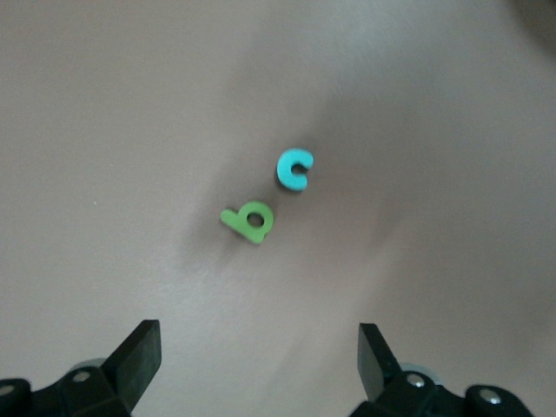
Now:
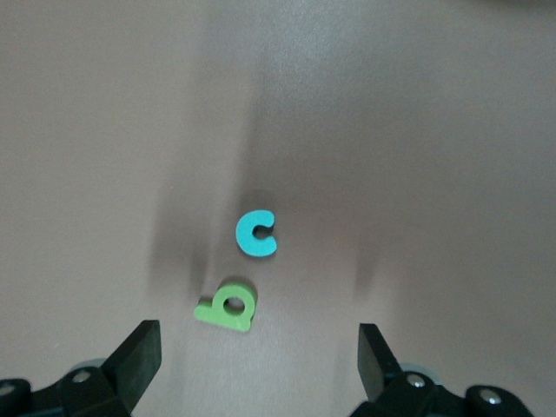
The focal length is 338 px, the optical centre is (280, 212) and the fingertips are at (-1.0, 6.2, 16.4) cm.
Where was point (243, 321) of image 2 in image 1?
[258, 234]
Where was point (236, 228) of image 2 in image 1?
[280, 158]
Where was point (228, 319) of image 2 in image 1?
[247, 228]
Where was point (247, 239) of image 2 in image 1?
[285, 172]
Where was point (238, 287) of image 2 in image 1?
[264, 207]
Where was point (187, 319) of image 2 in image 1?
[211, 216]
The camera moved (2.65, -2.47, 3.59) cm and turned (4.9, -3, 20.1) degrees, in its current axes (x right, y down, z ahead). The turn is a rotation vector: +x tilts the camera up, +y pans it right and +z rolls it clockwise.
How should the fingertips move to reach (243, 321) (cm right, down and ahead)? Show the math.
Match in image 1: (258, 234)
Lens distortion: small
Without the rotation = (258, 234) rotated by (-4.9, 3, -20.1) degrees = (289, 266)
Parallax in y = 266 - 321 = -55 px
Pixels from centre = 266 - 212 = 54 px
Depth = (focal length × move down - pixels from centre × move ahead) / parallax = (338 × (-2.47) - 54 × 3.59) / (-55) = (-834.86 - 193.86) / (-55) = -1028.72 / (-55) = 18.7 cm
Right of the camera = (x - centre x) × depth / focal length = (243 - 280) × 18.7 / 338 = -2.0 cm
Down from the camera = (y - centre y) × depth / focal length = (321 - 212) × 18.7 / 338 = 6.0 cm
From the fingertips = (right, down, depth) - fingertips = (-2.0, 6.0, 18.7) - (-1.0, 6.2, 16.4) = (-1.0, -0.2, 2.3) cm
Would the fingertips close on that exact spot? no
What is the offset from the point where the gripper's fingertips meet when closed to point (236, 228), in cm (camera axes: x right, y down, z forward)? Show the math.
Match in image 1: (280, 158)
Lens distortion: small
Without the rotation = (280, 158) rotated by (-4.9, 3, -20.1) degrees = (284, 187)
Parallax in x = 284 - 236 = 48 px
Pixels from centre = 284 - 280 = 4 px
Depth = (focal length × move right - pixels from centre × move ahead) / parallax = (338 × 2.65 - 4 × 3.59) / 48 = (895.7 - 14.36) / 48 = 881.34 / 48 = 18.4 cm
Right of the camera = (x - centre x) × depth / focal length = (236 - 280) × 18.4 / 338 = -2.4 cm
Down from the camera = (y - centre y) × depth / focal length = (228 - 212) × 18.4 / 338 = 0.9 cm
From the fingertips = (right, down, depth) - fingertips = (-2.4, 0.9, 18.4) - (-1.0, 6.2, 16.4) = (-1.4, -5.3, 2.0) cm
Would the fingertips close on that exact spot? no
